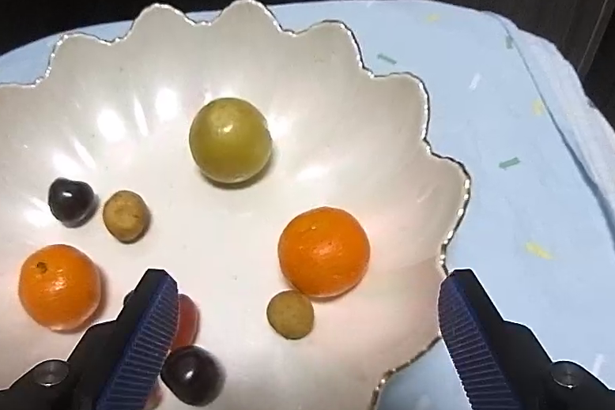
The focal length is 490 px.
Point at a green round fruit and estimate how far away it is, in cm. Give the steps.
Pixel: (228, 137)
Opposite edges: (216, 100), (243, 181)
Apparent size = sqrt((243 - 216)^2 + (181 - 100)^2) = 85 px
Real size ≈ 4.8 cm
Depth = focal length * real size / apparent size = 490 * 4.8 / 85 = 27.7 cm
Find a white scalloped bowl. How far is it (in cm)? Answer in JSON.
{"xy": [110, 111], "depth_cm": 29.8}
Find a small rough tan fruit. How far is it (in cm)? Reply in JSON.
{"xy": [127, 215], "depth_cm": 24.9}
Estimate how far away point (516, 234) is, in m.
0.255
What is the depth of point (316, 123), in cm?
28.9
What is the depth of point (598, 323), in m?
0.214
